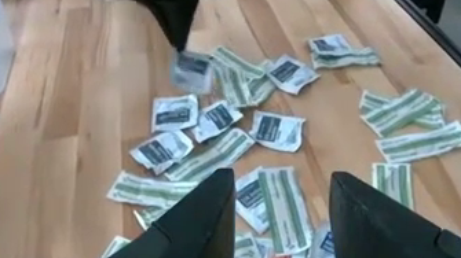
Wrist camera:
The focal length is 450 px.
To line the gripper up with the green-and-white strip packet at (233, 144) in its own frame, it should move 3 centimetres left and 12 centimetres down.
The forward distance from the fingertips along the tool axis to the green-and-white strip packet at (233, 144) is 31 centimetres.
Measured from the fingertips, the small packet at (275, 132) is 35 centimetres away.
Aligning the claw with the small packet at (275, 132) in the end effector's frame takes 2 centimetres right and 11 centimetres down.
